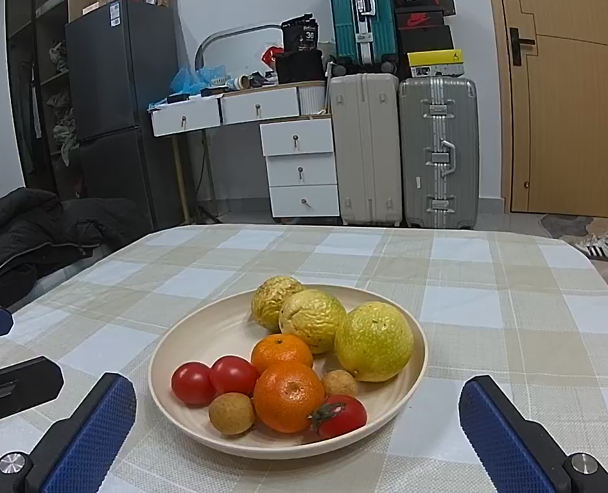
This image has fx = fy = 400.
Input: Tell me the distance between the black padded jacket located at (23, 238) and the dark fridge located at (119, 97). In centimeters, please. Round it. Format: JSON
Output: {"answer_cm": 223}
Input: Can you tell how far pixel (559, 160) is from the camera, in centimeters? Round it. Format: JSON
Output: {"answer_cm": 264}
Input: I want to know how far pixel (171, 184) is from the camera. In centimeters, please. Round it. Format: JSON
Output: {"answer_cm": 304}
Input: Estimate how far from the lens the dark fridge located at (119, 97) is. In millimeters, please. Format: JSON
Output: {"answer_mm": 2607}
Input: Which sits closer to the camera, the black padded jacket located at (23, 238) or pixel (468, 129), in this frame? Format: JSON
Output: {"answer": "black padded jacket located at (23, 238)"}
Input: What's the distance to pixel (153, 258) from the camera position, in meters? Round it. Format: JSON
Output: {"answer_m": 0.64}
